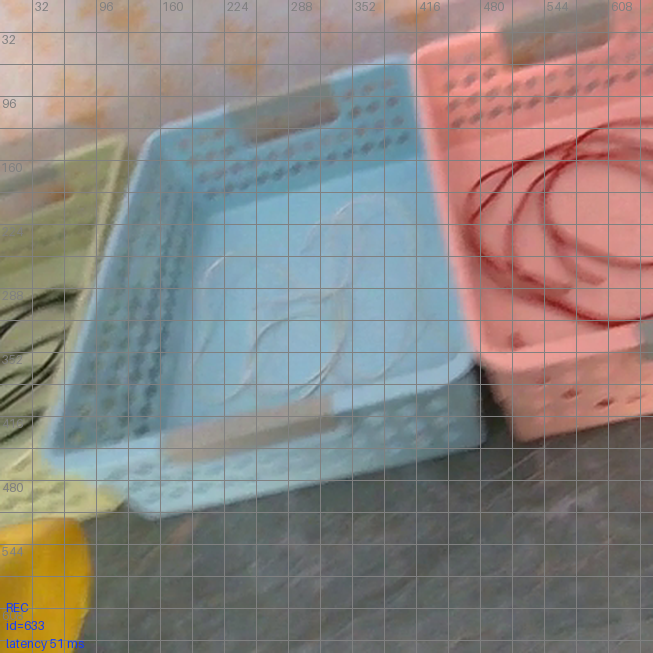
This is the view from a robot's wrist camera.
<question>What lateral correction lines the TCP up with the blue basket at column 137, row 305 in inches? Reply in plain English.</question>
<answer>The off-center distance of the blue basket at column 137, row 305 from the gripper centerline is 6.7 in left.</answer>
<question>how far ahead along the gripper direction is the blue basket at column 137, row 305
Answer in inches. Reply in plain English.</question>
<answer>In the gripper's forward direction, the gap from the tips to the blue basket at column 137, row 305 measures 11.7 in.</answer>
